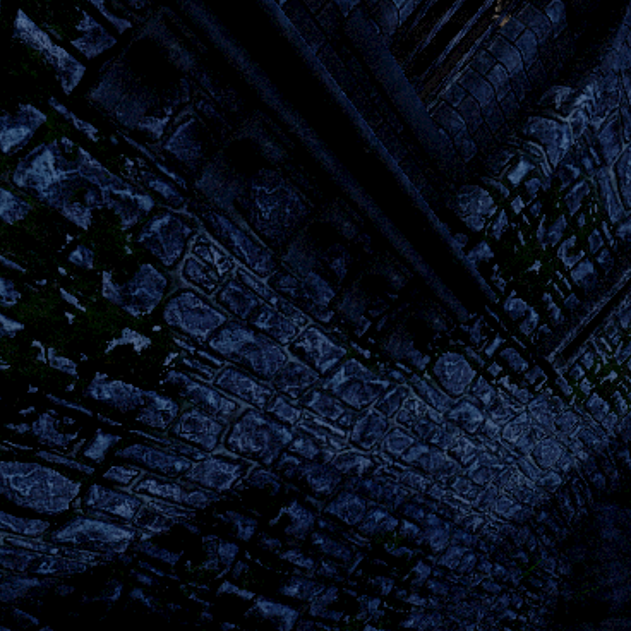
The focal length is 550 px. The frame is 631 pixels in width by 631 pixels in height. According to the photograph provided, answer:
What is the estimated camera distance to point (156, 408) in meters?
5.74

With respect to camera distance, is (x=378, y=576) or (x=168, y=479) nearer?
(x=168, y=479)

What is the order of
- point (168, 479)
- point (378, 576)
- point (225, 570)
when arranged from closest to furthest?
point (168, 479) < point (225, 570) < point (378, 576)

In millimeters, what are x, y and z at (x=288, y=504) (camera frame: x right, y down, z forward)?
(-326, 2462, 6918)

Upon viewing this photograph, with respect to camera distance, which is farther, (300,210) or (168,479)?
(168,479)

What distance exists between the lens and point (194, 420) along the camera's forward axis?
5978mm

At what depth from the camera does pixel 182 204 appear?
5.01m

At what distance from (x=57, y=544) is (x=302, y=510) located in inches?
108

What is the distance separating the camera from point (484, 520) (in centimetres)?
946

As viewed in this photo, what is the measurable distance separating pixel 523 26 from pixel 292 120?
3259 mm

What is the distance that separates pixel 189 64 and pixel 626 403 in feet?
31.1

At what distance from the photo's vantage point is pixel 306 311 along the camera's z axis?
19.5 ft

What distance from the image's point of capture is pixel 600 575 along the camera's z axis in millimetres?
11090

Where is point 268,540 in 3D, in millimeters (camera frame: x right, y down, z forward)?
(-594, 2931, 6911)

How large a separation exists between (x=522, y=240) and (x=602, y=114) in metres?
1.69

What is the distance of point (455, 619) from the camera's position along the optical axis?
9801mm

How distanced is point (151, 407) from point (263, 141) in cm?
282

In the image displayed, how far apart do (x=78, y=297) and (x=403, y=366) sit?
3.71 meters

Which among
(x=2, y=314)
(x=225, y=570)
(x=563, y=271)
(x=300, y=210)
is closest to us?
(x=2, y=314)

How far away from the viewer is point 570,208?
6.89 m

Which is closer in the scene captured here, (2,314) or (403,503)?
(2,314)

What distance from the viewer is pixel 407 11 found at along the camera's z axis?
554 centimetres

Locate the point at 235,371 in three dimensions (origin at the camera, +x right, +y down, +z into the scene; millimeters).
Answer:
(-807, 624, 5919)
